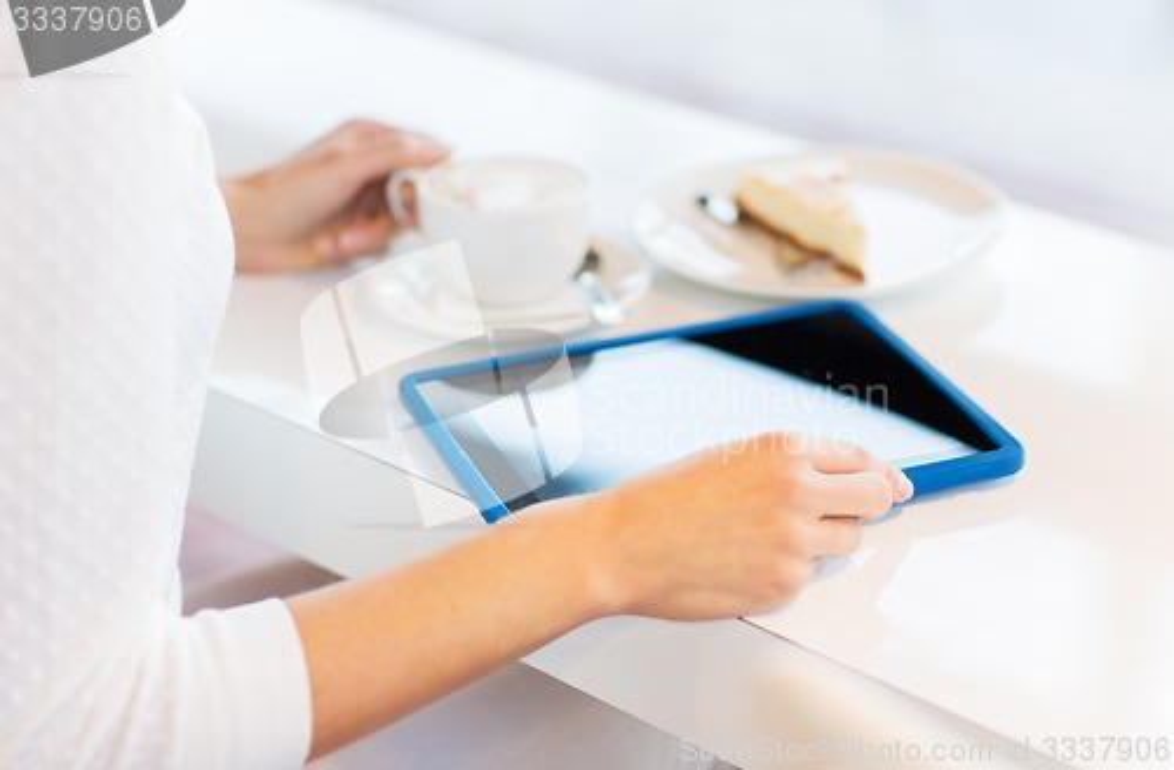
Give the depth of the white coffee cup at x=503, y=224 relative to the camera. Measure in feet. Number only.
4.1
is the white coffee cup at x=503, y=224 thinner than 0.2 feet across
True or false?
false
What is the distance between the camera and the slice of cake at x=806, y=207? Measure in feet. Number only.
4.3
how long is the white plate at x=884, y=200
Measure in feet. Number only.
0.6
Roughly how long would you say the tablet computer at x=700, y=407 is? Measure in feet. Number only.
0.9
